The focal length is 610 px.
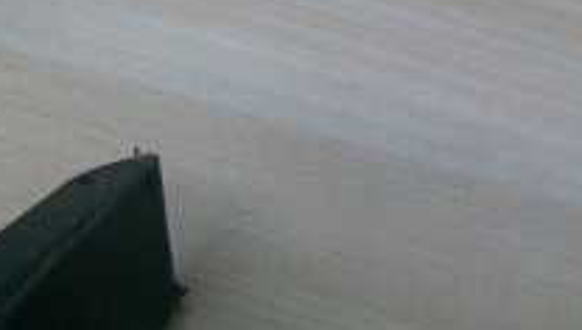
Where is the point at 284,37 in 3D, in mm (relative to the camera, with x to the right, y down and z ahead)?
(-1, -26, 123)

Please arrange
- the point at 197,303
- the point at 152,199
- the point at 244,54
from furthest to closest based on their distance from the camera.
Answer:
the point at 244,54 > the point at 197,303 > the point at 152,199

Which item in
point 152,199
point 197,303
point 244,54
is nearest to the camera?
point 152,199

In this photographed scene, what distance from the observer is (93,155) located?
0.117m

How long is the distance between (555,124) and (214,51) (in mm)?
68

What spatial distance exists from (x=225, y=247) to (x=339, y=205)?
0.067 feet

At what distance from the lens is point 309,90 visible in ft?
0.384

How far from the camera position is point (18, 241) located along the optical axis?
0.066 meters

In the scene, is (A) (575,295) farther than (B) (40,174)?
No

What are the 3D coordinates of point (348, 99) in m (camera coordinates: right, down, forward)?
(0.011, -0.013, 0.115)

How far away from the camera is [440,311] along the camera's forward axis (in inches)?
3.77

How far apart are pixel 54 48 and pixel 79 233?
7.2cm

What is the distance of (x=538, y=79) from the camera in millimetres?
111

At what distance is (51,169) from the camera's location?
117 mm

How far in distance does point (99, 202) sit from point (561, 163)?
76 millimetres

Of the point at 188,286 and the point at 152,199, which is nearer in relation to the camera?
the point at 152,199

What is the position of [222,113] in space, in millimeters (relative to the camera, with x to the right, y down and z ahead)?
(-12, -10, 118)

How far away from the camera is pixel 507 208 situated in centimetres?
10.1

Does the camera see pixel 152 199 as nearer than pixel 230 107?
Yes

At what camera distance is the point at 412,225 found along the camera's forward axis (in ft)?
0.337

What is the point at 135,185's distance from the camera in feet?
0.255

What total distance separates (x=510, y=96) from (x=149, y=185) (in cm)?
6.8

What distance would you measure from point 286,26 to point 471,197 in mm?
51
